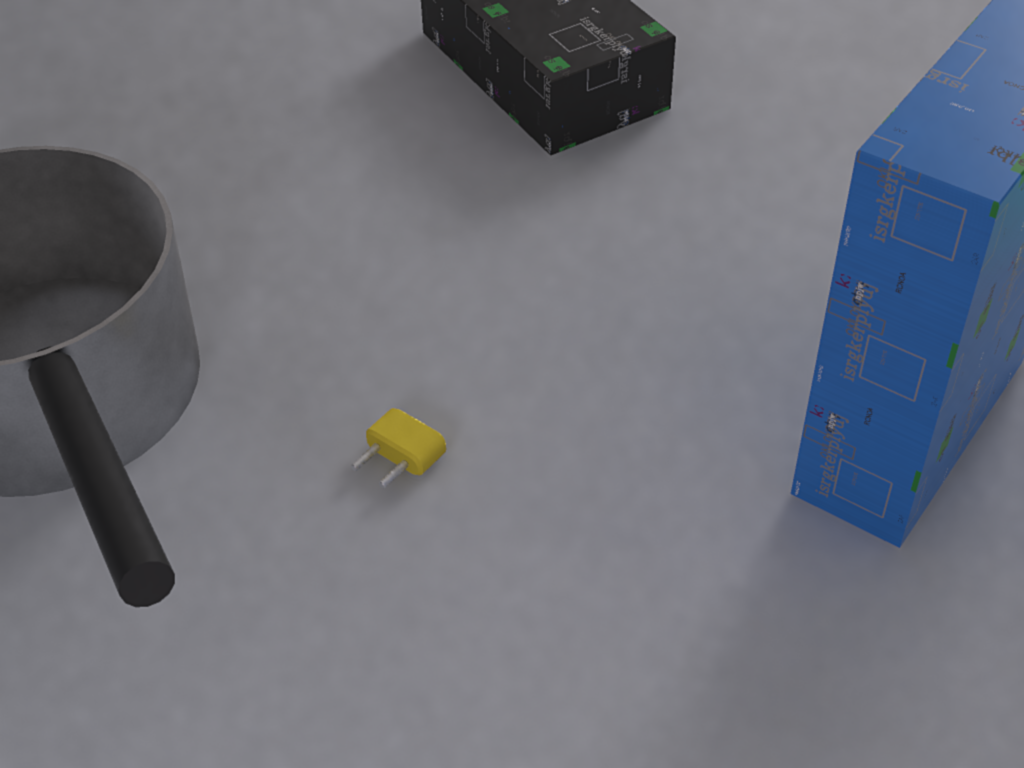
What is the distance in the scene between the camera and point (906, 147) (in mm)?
569

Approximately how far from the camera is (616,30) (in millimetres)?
916

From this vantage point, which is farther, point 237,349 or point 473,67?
point 473,67

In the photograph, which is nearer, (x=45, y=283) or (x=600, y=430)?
(x=600, y=430)

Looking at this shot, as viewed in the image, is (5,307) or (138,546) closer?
(138,546)

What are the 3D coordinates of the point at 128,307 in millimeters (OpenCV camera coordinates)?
(-184, -37, 688)

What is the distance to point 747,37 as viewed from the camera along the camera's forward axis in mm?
1010

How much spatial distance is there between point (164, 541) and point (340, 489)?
9.0cm

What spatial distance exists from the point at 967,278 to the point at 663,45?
0.387 meters

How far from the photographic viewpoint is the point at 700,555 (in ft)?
2.290

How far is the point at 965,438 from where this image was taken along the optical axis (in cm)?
72.6

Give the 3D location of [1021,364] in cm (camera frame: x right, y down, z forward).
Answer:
(27.8, -1.1, 78.4)

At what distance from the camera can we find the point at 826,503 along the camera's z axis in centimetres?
71.0

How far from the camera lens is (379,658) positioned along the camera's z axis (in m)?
0.660

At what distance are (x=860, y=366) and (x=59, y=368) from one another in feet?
1.189

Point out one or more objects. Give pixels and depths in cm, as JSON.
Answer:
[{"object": "box", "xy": [923, 288], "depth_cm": 59.1}]

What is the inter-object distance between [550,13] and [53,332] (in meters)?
0.374

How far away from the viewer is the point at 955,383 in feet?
2.070
